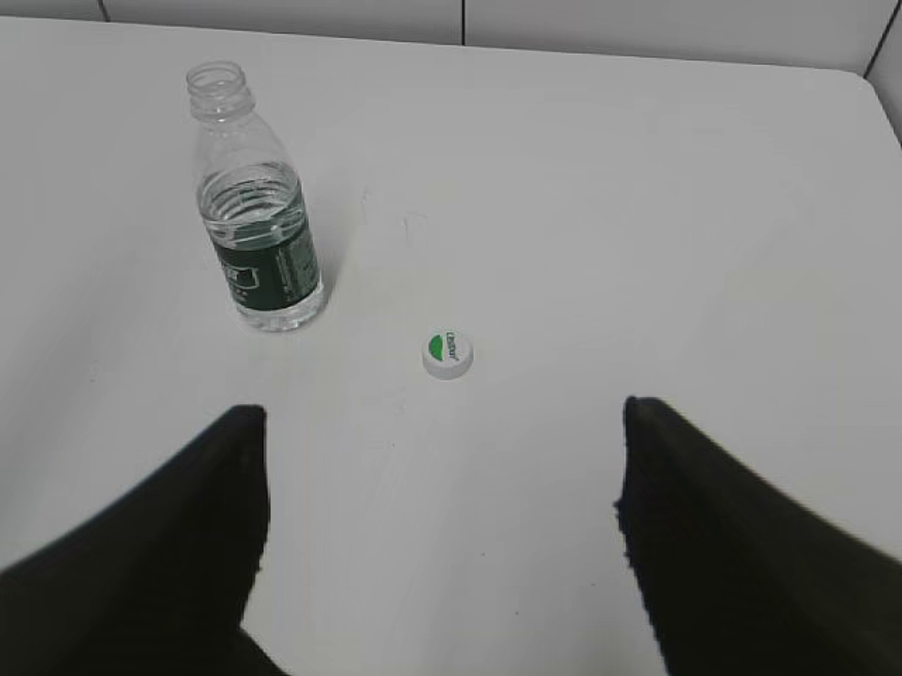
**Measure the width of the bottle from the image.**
Approximately 5.6 centimeters

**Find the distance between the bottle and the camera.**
Approximately 37.4 centimeters

